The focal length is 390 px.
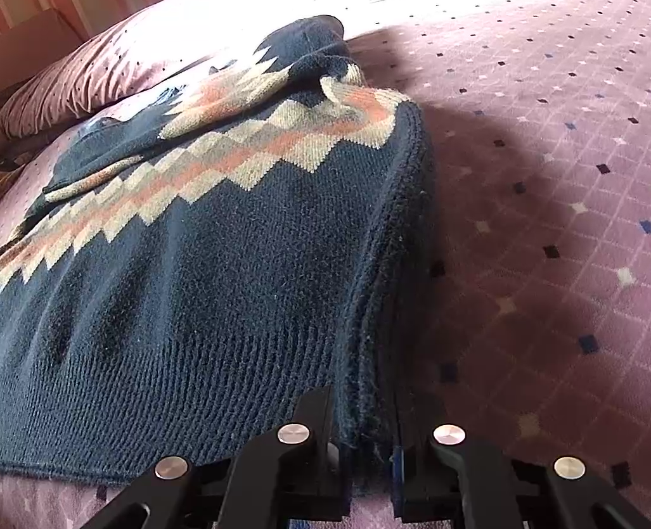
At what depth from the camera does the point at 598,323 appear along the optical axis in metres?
0.118

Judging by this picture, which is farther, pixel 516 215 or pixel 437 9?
pixel 437 9

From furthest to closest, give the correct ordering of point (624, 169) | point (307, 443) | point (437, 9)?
1. point (437, 9)
2. point (624, 169)
3. point (307, 443)

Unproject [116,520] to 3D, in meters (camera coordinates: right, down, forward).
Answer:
(-0.038, 0.045, 0.051)

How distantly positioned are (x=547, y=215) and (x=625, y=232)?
1.56 inches

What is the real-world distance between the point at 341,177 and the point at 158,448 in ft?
0.553

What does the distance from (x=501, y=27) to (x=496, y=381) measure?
44.6cm

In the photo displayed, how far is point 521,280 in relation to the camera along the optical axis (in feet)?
0.475

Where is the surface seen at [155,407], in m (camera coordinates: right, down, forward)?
(-0.076, 0.062, 0.154)

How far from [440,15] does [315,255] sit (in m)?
0.485

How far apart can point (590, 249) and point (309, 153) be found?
180 mm

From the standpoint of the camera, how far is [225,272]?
0.645 feet

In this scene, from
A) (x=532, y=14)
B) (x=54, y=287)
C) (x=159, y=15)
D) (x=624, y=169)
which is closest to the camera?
(x=624, y=169)

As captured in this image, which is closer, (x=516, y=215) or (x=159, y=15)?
(x=516, y=215)

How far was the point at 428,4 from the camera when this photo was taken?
0.528 meters

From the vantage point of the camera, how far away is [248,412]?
0.137 m

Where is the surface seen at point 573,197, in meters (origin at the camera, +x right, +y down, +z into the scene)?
(0.122, -0.033, 0.164)

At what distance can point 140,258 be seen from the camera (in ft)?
0.779

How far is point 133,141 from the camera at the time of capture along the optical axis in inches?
15.05

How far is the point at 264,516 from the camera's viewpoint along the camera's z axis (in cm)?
5.4

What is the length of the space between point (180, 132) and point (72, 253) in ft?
0.533

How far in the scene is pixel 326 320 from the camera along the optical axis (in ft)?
0.516

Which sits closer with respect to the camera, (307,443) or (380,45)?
(307,443)
